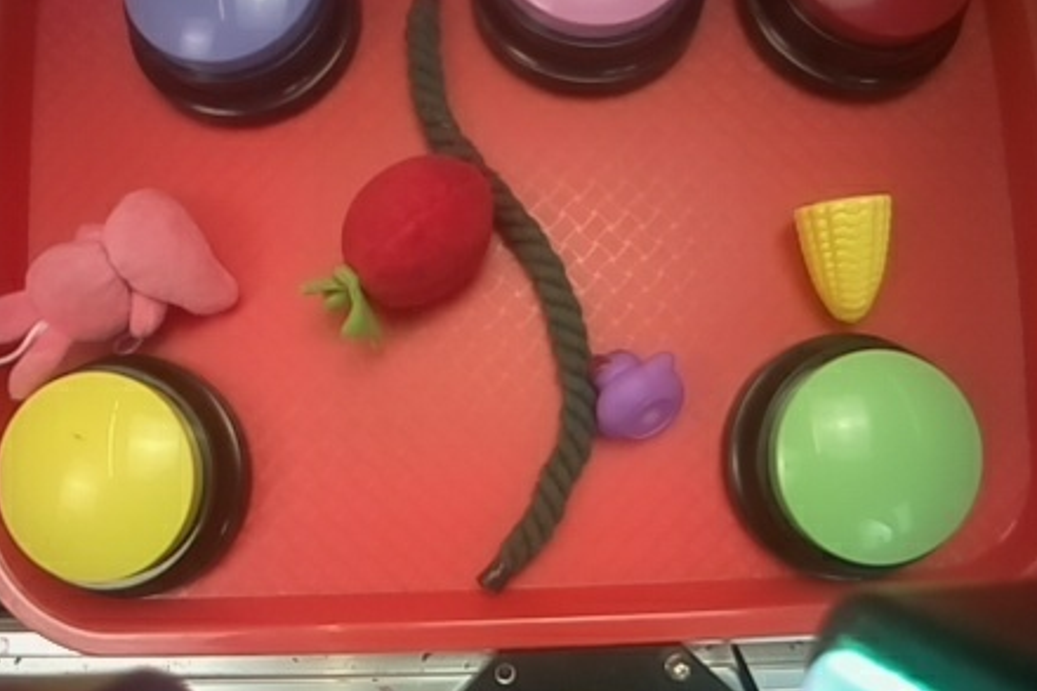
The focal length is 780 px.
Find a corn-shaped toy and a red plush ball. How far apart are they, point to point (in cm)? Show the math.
Corn-shaped toy: at (844, 253), depth ~ 27.2 cm
Red plush ball: at (423, 232), depth ~ 26.4 cm
Difference in the image plane ~ 14.8 cm
Depth difference = 27.2 - 26.4 = 0.8 cm
Straight-line distance = sqrt(difference in the image plane**2 + depth difference**2) = sqrt(14.8**2 + 0.8**2) = 14.8 cm
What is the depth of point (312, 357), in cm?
29.3
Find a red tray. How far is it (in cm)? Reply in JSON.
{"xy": [15, 97], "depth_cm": 29.2}
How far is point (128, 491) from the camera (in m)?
0.258
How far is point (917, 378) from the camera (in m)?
0.264
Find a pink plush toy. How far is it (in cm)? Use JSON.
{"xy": [109, 281], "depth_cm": 27.0}
